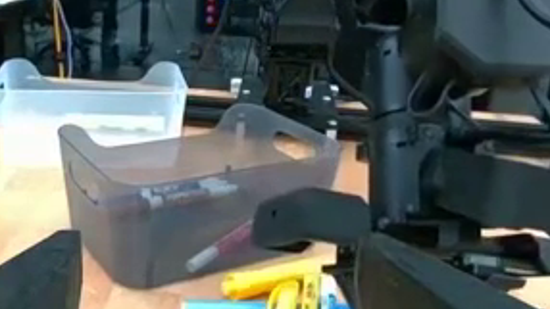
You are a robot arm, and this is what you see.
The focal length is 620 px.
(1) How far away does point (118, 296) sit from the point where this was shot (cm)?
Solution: 41.0 cm
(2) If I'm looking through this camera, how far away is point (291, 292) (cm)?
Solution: 39.3 cm
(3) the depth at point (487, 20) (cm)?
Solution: 31.5 cm
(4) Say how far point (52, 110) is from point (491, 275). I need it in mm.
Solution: 408 mm
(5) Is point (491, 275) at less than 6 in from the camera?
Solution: no
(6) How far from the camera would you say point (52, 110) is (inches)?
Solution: 22.8 in
